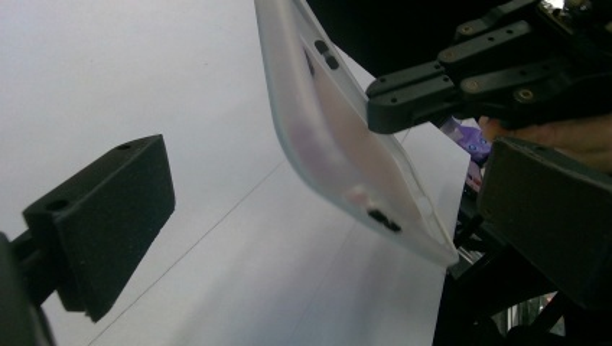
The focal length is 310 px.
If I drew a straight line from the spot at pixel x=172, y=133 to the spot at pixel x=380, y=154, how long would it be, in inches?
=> 7.2 in
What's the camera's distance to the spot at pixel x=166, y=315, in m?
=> 0.188 m
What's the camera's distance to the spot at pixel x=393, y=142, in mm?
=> 187 mm
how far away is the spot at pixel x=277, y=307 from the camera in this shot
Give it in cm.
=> 22.2 cm
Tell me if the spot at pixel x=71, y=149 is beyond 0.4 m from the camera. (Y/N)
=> N
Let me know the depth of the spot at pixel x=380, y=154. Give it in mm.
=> 163 mm
